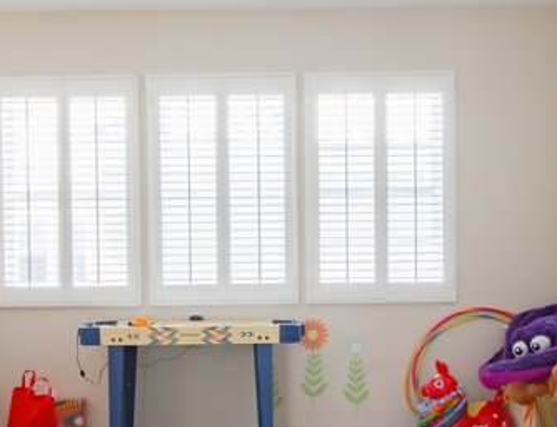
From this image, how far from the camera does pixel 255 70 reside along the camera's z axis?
4.41 metres

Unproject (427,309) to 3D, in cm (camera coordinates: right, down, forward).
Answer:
(90, 60, 431)

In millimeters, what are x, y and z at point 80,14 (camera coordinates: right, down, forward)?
(-1231, -1217, 4412)

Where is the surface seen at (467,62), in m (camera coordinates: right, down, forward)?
(1.14, -0.90, 4.50)

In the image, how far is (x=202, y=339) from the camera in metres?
3.51

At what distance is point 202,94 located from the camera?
4363 mm

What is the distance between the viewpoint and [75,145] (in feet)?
14.1

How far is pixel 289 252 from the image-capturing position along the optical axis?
4288mm

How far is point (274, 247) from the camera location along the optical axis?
4289 millimetres

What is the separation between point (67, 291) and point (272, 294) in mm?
1259

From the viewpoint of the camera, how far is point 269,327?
140 inches

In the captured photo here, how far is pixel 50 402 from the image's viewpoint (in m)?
3.88

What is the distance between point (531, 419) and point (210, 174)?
232 cm

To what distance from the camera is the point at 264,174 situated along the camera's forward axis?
432 centimetres

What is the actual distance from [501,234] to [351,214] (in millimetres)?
932

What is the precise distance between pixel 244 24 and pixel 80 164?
132 centimetres

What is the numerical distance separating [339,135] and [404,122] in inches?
16.0

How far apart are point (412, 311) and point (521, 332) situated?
62 centimetres
